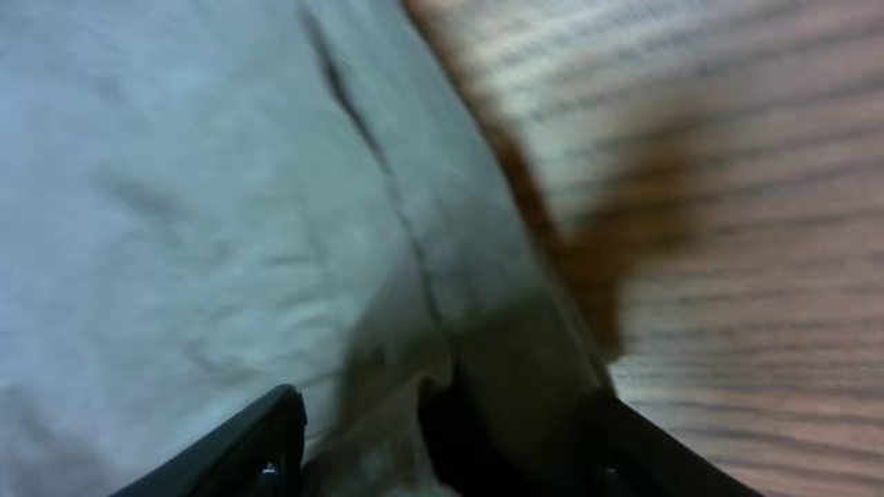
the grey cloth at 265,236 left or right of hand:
left
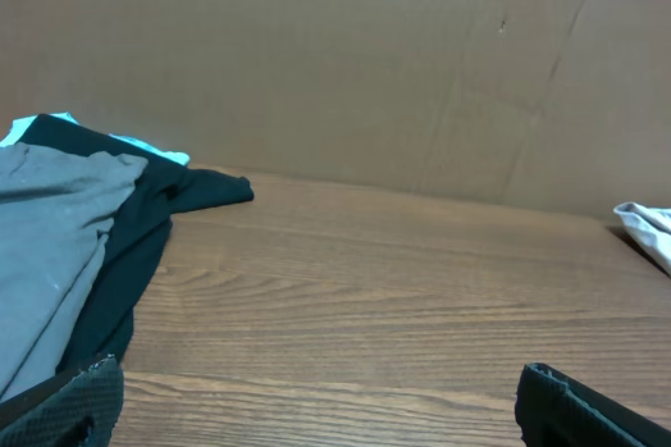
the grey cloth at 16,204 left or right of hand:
left
